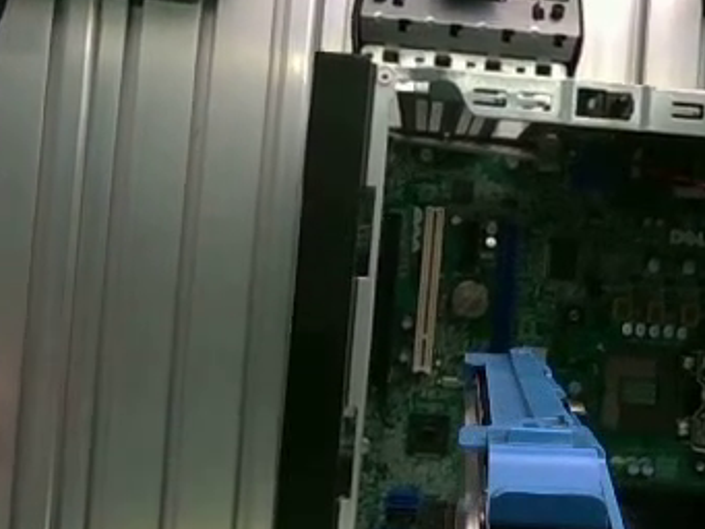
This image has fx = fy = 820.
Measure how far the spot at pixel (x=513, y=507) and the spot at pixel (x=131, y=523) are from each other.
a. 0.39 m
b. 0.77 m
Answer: a
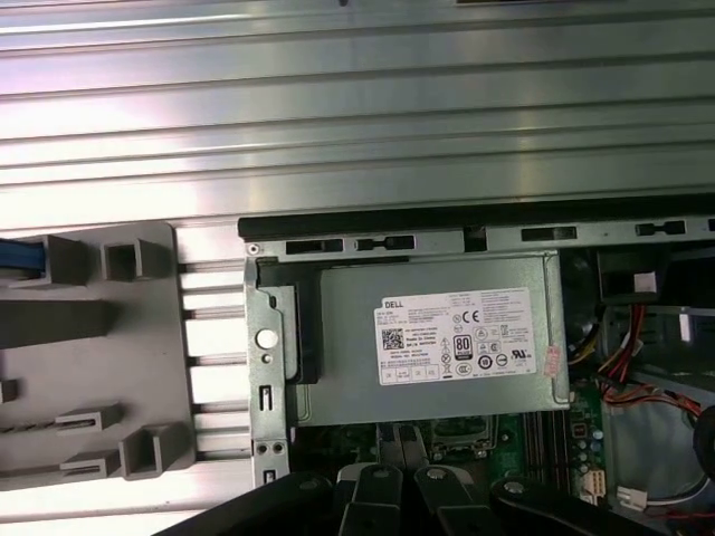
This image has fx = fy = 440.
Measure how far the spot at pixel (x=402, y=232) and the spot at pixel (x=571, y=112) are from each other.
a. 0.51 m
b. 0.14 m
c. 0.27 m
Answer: c
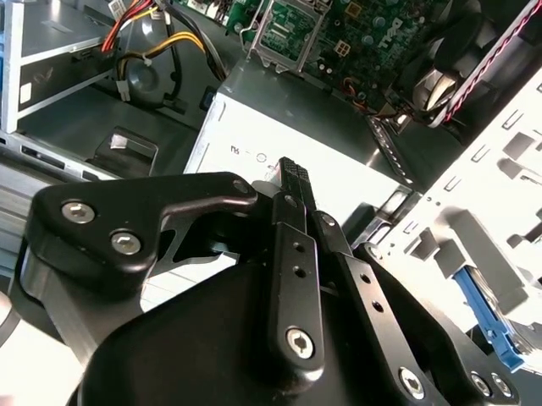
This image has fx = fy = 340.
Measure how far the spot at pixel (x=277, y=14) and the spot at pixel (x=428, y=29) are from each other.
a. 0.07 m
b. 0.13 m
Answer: b
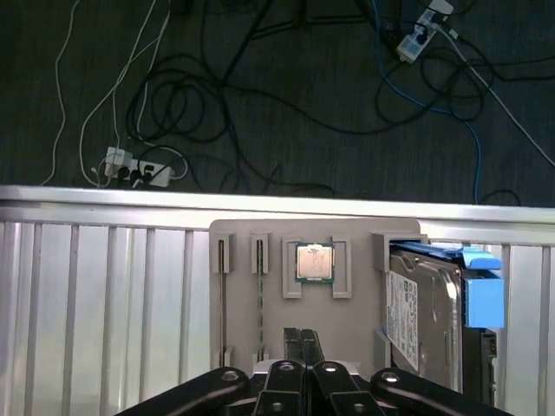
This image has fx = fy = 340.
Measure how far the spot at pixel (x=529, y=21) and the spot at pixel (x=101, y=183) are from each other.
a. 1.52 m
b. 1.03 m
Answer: a
